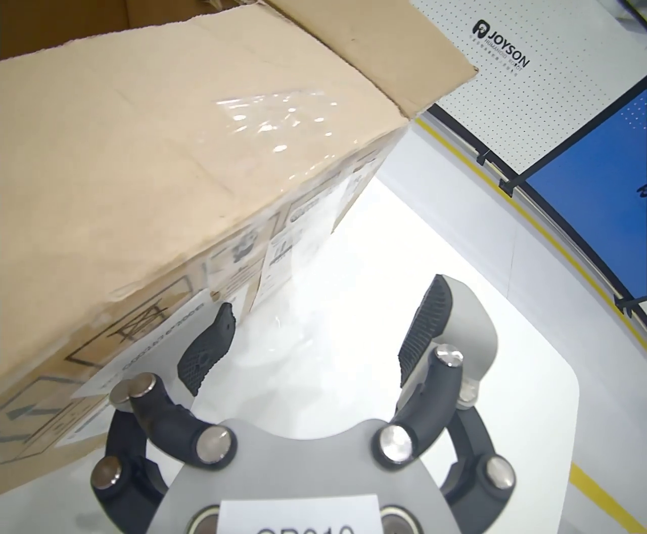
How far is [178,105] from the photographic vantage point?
0.296 feet

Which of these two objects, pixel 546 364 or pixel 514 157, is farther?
pixel 514 157

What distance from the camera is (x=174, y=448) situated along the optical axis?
2.38 inches

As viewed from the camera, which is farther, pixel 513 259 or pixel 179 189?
pixel 513 259

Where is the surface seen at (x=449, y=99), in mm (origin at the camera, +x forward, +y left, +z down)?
(1672, -1000, -1248)

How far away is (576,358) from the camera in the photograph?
1291 mm

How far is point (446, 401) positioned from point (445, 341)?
0.020 metres

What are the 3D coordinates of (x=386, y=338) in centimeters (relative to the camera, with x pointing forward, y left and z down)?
(25.4, -7.5, 7.3)

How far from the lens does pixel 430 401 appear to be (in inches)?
2.55

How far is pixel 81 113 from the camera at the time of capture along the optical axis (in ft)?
0.254

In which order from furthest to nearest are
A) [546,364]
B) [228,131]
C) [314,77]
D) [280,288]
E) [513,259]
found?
[513,259] > [546,364] > [280,288] > [314,77] > [228,131]

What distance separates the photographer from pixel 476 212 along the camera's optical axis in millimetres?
1518

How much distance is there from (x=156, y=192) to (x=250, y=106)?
2.27 inches

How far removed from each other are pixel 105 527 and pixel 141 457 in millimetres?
156

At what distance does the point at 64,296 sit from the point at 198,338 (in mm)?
47

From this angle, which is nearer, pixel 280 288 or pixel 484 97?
pixel 280 288

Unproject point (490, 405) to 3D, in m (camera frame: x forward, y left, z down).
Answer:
(0.262, -0.198, 0.152)

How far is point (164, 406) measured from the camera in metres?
0.067

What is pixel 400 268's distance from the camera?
0.296m

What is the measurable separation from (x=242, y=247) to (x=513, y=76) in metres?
2.201

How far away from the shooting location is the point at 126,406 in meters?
0.072

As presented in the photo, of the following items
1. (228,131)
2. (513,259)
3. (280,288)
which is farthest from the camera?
(513,259)

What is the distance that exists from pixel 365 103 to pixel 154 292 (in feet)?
0.437
